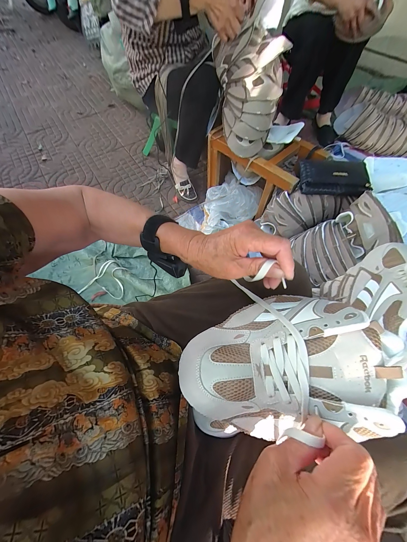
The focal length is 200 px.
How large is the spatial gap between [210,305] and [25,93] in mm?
2029

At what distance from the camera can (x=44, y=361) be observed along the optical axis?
0.191 metres

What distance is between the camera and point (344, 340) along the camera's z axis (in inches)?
8.11

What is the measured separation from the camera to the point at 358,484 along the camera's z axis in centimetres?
13.5

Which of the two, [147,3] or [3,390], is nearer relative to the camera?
[3,390]

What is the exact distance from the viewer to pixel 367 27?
73.0 cm

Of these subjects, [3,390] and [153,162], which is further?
[153,162]

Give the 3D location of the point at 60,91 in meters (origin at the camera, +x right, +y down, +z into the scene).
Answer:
(-1.010, -1.269, 1.439)

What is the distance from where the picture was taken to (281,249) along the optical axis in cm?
20.6

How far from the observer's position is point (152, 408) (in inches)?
9.99

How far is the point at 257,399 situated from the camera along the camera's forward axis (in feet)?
0.711

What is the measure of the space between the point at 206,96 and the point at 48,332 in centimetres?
85.7

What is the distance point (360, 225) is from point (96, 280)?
0.918 metres

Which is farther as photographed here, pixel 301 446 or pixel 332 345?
pixel 332 345

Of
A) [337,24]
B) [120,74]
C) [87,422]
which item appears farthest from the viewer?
[120,74]

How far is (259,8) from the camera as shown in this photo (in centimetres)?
49.5

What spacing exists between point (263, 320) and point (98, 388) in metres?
0.195

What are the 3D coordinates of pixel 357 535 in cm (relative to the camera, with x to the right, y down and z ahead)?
(9.4, 16.1, 12.4)

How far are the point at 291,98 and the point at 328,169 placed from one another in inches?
29.85

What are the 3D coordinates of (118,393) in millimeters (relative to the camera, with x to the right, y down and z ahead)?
(-87, 126, 208)

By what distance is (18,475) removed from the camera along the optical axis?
14.1 cm

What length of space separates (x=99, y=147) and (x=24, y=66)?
125.4 cm

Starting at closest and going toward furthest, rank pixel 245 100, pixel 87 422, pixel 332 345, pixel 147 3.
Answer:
pixel 87 422
pixel 332 345
pixel 147 3
pixel 245 100
